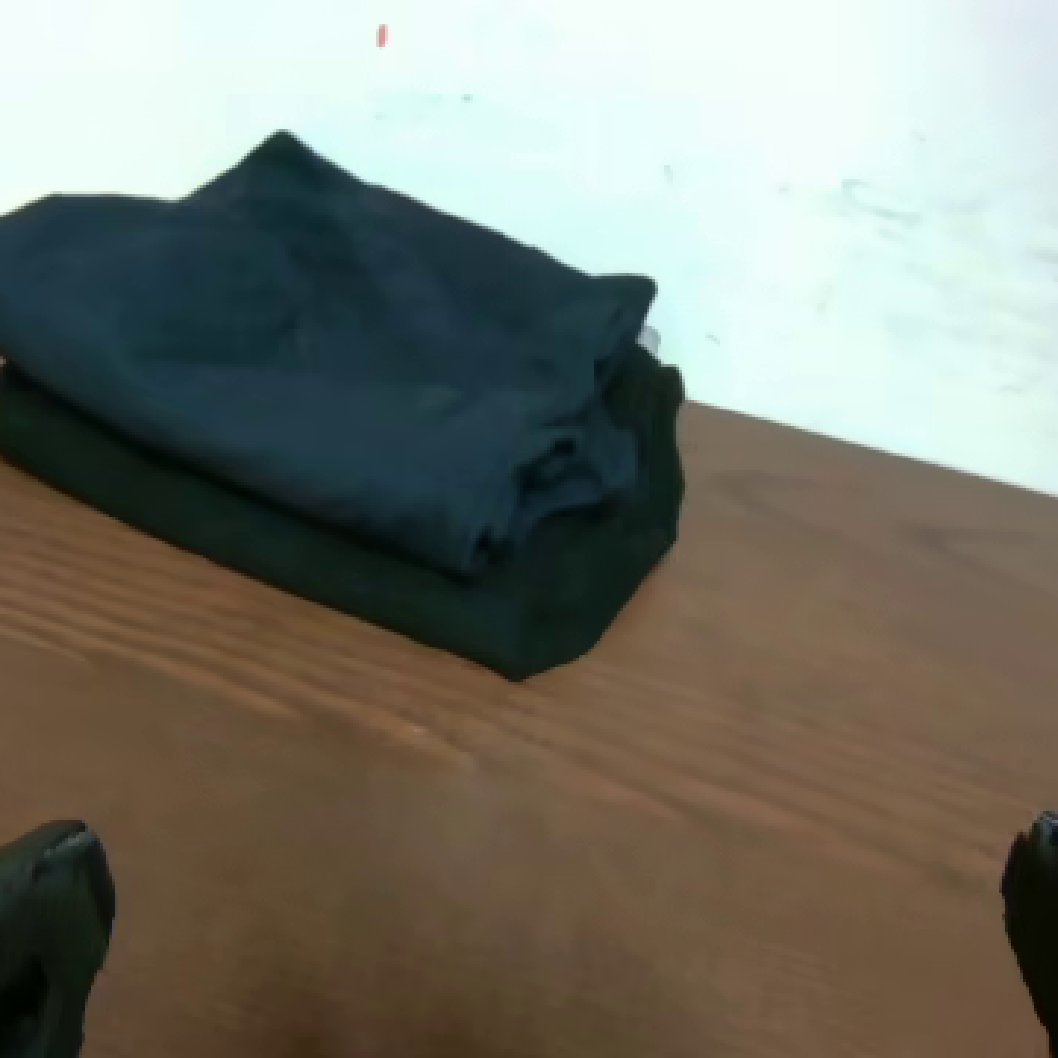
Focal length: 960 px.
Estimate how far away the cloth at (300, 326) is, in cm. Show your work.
Actual size ≈ 27.6 cm
Opposite edges: (15, 212), (634, 460)
Size in pixels = √((634 − 15)² + (460 − 212)²) = 667 px
Distance = focal length × actual size ÷ size in pixels = 960 × 27.6 ÷ 667 = 39.7 cm
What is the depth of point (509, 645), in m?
0.360
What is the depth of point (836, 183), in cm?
54.4
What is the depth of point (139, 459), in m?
0.378
